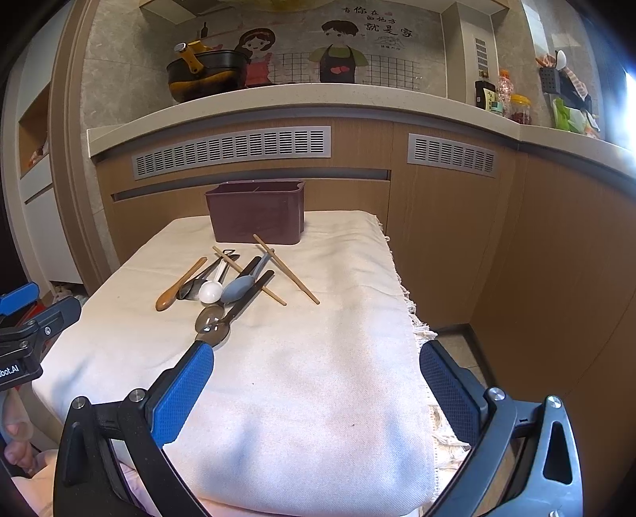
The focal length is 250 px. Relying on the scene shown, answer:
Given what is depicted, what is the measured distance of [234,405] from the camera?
187 mm

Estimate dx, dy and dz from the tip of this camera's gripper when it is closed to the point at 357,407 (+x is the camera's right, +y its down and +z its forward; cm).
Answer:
(3.4, 8.2, 5.6)

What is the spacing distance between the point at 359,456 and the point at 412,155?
0.617m

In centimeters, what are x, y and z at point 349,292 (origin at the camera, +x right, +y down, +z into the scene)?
(4.4, 3.1, 32.4)

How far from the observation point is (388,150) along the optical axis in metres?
0.534

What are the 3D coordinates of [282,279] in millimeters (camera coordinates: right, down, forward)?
(-49, 14, 360)

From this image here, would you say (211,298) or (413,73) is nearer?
(211,298)

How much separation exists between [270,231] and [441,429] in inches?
15.97

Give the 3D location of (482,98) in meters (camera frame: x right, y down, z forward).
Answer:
(0.662, -0.681, 0.623)

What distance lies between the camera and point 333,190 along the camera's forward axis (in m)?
0.594

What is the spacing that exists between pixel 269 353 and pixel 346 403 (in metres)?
0.096

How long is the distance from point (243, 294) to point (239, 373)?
118 mm

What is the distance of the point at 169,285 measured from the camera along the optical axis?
346mm

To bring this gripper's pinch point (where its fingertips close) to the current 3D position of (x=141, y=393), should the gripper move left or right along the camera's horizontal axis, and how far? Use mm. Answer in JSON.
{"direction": "left", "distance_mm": 65}

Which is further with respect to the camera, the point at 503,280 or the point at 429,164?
the point at 503,280

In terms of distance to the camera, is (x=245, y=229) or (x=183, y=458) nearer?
(x=183, y=458)

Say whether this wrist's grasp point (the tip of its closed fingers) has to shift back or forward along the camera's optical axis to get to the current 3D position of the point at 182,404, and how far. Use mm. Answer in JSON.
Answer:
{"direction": "back", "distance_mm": 54}

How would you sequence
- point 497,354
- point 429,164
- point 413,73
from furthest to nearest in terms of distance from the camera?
1. point 413,73
2. point 497,354
3. point 429,164

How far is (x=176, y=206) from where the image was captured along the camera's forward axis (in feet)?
2.032

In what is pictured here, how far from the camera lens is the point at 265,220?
43.5 centimetres

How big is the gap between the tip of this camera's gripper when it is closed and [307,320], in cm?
15.8

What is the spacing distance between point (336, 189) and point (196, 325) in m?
0.465

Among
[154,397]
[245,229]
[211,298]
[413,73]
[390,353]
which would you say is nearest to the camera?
[154,397]

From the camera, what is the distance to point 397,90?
0.431 metres

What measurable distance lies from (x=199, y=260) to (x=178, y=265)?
0.044m

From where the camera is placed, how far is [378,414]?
177 mm

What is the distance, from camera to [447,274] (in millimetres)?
707
